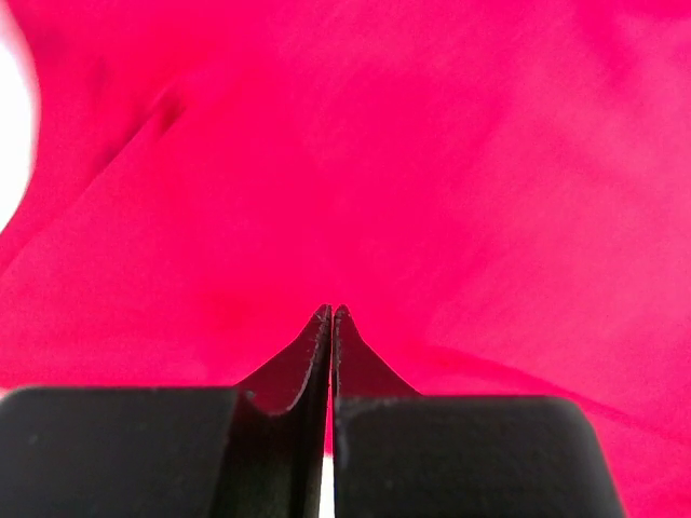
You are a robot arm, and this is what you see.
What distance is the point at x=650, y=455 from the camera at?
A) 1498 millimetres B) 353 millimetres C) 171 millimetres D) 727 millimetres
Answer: B) 353 millimetres
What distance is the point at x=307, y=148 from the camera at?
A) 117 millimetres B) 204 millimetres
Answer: B) 204 millimetres
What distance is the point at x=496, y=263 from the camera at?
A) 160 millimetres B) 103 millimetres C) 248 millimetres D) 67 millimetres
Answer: C) 248 millimetres
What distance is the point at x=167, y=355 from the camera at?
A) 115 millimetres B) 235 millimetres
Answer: B) 235 millimetres
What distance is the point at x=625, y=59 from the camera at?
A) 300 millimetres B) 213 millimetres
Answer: B) 213 millimetres
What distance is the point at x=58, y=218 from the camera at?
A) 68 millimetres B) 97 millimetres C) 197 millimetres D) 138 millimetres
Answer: C) 197 millimetres
